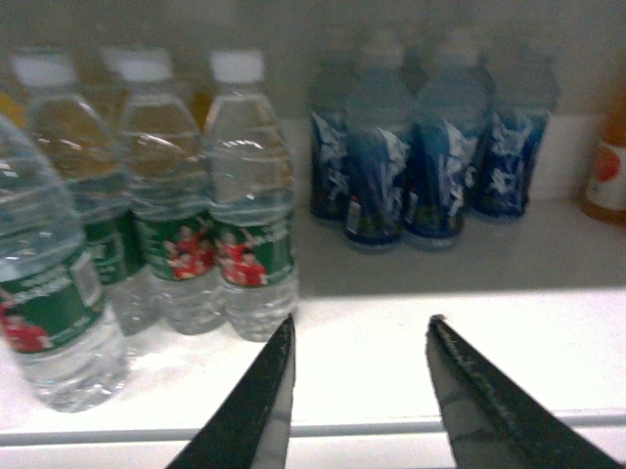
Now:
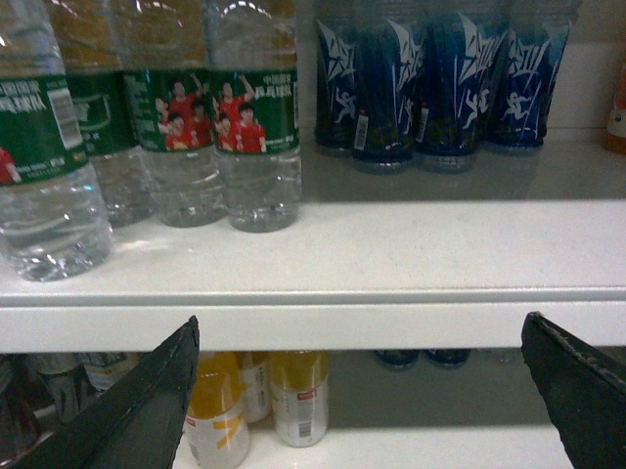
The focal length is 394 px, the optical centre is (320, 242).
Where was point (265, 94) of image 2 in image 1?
[264, 240]
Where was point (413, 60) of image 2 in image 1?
[402, 156]
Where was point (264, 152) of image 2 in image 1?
[264, 285]
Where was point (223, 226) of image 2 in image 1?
[227, 332]
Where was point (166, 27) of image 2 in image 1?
[173, 183]
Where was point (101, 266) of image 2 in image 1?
[121, 390]
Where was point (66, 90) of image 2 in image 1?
[86, 256]
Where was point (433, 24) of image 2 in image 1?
[420, 125]
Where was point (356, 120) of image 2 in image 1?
[349, 202]
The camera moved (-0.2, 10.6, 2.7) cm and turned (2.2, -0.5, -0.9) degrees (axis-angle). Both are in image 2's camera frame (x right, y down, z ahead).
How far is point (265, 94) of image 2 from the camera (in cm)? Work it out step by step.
Same point in image 1: (264, 240)
Lens distortion: small
Without the rotation = (264, 240) rotated by (-2.2, 0.5, 0.9) degrees = (267, 254)
Shift in y = 254 − 94 = 160 px
Pixels from centre = 254 − 242 = 12 px
Depth = (focal length × move down − pixels from centre × move ahead) / shift = (394 × 10.6 − 12 × 2.7) / 160 = (4176.4 − 32.4) / 160 = 4144 / 160 = 25.9 cm
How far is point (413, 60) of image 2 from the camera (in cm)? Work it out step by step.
Same point in image 1: (402, 156)
Lens distortion: small
Without the rotation = (402, 156) rotated by (-2.2, 0.5, 0.9) degrees = (406, 173)
Shift in y = 173 − 60 = 113 px
Pixels from centre = 173 − 242 = -69 px
Depth = (focal length × move down − pixels from centre × move ahead) / shift = (394 × 10.6 − (-69) × 2.7) / 113 = (4176.4 − (-186.3)) / 113 = 4362.7 / 113 = 38.6 cm
